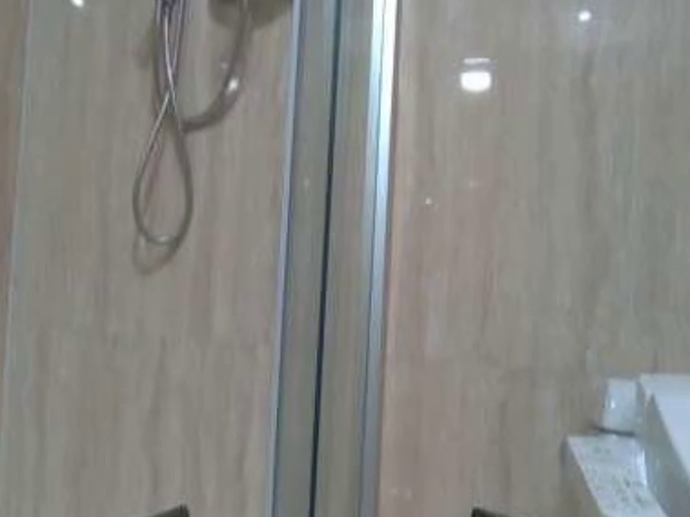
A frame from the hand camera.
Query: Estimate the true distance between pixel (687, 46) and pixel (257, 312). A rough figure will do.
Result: Around 89 cm, point to point.
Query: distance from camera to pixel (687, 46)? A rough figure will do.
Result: Depth: 116 cm.
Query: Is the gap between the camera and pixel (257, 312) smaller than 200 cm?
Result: yes
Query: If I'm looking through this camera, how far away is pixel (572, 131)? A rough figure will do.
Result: Pixel (572, 131) sits about 117 cm away.
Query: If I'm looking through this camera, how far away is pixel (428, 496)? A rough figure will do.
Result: About 113 cm from the camera.
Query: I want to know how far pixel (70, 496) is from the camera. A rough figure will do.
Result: Roughly 125 cm.
